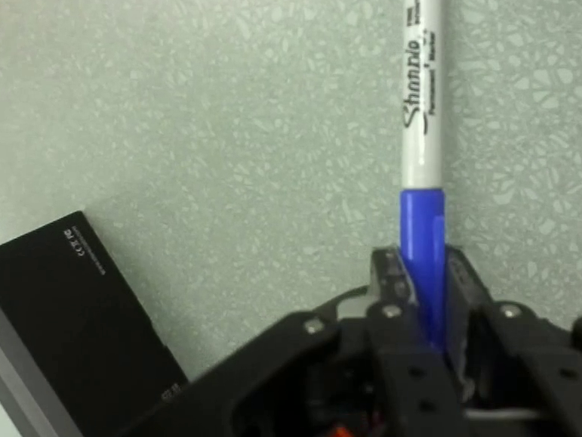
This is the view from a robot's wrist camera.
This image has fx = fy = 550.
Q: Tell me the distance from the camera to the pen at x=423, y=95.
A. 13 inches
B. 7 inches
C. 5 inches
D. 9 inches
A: B
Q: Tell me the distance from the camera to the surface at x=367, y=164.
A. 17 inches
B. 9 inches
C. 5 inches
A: B
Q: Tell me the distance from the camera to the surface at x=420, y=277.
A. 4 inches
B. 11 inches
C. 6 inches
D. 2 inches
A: C
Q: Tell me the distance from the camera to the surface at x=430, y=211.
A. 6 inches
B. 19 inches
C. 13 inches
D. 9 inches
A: A
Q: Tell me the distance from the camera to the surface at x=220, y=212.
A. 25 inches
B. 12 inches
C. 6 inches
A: B
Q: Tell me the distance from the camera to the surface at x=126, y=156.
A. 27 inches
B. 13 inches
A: B
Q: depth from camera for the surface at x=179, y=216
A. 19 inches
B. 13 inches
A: B
